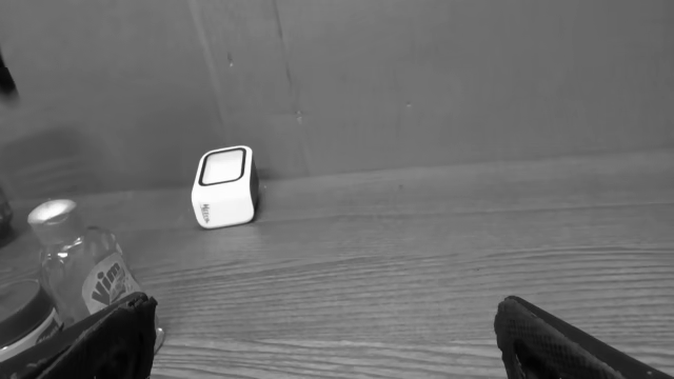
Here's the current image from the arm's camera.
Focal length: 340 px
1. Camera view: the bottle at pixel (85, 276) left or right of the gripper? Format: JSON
{"value": "left"}
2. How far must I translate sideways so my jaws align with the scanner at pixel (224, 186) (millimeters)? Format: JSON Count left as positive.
{"left_mm": 165}
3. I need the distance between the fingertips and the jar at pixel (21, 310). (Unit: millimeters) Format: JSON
{"value_mm": 329}
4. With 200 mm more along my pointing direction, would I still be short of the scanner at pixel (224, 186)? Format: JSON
{"value": true}
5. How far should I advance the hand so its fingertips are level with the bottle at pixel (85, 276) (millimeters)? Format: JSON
{"value_mm": 141}
